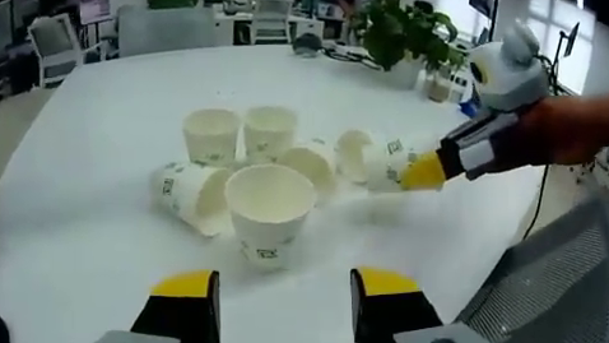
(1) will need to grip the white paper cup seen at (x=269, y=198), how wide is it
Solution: 7 cm
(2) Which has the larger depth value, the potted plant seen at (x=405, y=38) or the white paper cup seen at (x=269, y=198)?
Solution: the potted plant
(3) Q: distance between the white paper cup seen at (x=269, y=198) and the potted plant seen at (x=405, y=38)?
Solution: 73 cm
